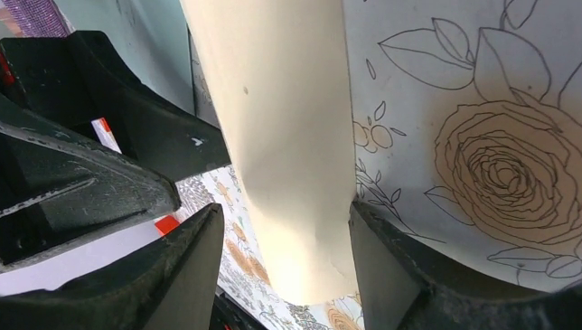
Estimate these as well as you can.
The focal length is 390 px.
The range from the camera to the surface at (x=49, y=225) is 16.6 cm.
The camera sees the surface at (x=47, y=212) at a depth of 16.5 cm.
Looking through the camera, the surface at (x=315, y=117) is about 12.4 cm away.
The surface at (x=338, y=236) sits 15.8 cm from the camera.
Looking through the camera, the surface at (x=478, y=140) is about 9.3 cm away.
